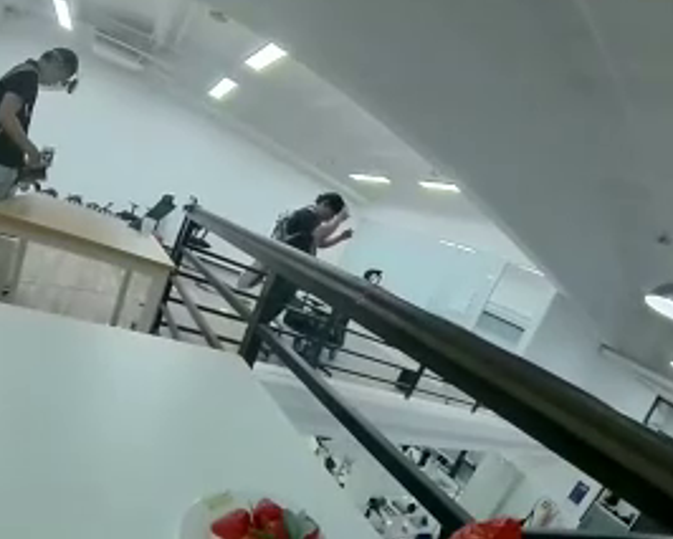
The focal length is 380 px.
The spot at pixel (x=51, y=347) appears at a camera distance of 508 mm.
The spot at pixel (x=449, y=299) appears at a camera distance of 5740 mm.
The spot at pixel (x=236, y=365) appears at a camera distance of 736 mm.
The spot at pixel (x=206, y=487) appears at a camera distance of 349 mm.
